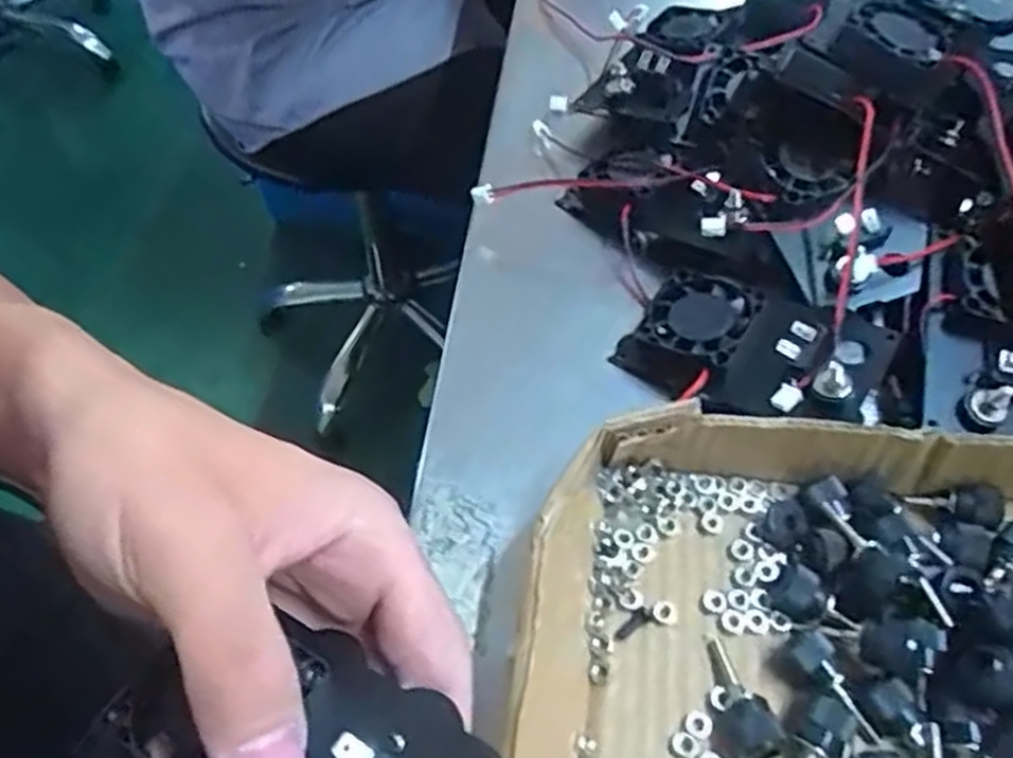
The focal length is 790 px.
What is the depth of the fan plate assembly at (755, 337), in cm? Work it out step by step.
Edges: (639, 320), (876, 388)
Real span ≈ 9.1 cm
Span in pixels = sqrt((876 - 639)^2 + (388 - 320)^2) = 247 px
Depth = focal length * real span / span in pixels = 790 * 9.1 / 247 = 29.1 cm
